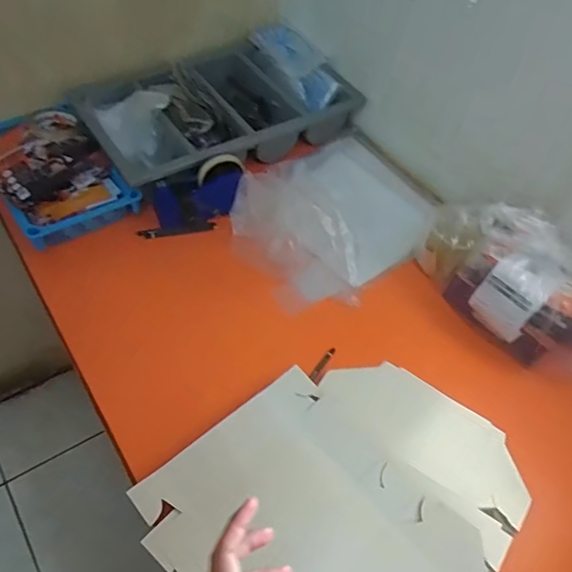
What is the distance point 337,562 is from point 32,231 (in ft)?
2.282

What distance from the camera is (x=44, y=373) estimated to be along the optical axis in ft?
4.910

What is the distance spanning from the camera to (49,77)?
1016 mm

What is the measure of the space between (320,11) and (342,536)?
0.979 m

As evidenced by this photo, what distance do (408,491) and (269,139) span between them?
26.07 inches

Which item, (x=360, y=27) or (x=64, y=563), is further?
(x=64, y=563)

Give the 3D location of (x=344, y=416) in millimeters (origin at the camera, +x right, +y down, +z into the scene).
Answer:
(78, 177, 651)

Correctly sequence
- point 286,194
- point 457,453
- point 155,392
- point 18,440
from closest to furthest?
1. point 457,453
2. point 286,194
3. point 155,392
4. point 18,440

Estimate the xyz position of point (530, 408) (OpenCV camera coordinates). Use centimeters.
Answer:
(36.5, 18.6, 74.1)

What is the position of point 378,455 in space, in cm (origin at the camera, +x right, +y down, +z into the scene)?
(11.9, 22.1, 62.1)

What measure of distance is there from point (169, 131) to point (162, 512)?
26.48 inches

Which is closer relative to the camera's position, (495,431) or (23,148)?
(495,431)

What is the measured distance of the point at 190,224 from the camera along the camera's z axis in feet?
2.836

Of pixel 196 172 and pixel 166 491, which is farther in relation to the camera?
pixel 196 172

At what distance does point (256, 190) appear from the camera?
0.744 m

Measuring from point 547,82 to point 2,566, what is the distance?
177.4 centimetres

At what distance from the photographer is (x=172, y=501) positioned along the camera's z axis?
55.3 cm

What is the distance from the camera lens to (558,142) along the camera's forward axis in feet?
2.423

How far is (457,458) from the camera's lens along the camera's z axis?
0.640m

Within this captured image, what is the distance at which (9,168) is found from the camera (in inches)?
33.12

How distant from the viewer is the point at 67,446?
1.415 metres

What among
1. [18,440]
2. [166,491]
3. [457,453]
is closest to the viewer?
[166,491]

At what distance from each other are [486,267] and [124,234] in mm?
583
